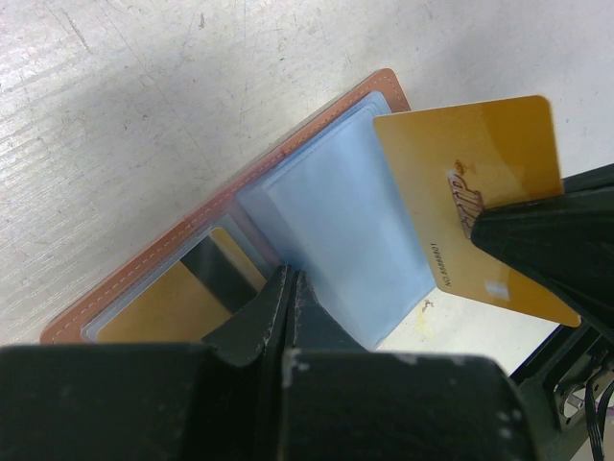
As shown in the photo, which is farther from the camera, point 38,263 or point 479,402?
point 38,263

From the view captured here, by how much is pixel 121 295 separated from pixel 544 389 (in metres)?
0.309

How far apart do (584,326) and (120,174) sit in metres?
0.341

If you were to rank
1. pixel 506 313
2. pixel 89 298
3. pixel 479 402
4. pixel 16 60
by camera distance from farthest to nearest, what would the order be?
pixel 506 313 > pixel 89 298 > pixel 16 60 > pixel 479 402

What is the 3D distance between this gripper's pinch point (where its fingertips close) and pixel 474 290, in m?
0.073

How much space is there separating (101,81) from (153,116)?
17 millimetres

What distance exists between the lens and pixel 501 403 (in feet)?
0.100

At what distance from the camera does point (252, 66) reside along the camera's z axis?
0.424ft

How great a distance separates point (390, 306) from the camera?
0.171m

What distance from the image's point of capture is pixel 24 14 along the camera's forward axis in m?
0.099

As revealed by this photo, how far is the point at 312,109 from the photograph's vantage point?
5.65 inches

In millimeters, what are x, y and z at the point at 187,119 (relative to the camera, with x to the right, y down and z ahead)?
(-39, -38, 124)

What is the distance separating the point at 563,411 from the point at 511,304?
0.763 ft

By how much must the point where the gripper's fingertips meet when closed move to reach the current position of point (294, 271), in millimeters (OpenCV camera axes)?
(1, -3, -7)

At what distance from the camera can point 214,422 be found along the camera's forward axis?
1.69 inches

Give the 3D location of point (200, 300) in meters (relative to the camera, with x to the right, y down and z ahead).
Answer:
(-0.037, 0.023, 0.135)

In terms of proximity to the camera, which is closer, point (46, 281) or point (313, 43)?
point (46, 281)

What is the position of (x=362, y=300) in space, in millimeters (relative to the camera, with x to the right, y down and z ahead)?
(25, 28, 163)

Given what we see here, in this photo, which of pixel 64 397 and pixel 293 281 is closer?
pixel 64 397

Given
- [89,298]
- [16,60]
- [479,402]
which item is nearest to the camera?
[479,402]

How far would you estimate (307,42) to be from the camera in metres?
0.136

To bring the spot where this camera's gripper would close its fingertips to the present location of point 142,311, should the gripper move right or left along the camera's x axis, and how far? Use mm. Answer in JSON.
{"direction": "left", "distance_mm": 50}

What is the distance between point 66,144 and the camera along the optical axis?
0.110 meters

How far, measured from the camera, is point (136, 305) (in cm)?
12.6

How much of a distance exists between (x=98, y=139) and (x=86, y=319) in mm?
58

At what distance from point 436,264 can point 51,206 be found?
0.465 feet

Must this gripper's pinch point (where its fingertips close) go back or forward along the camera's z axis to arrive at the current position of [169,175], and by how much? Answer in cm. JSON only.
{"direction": "back", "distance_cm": 2.4}
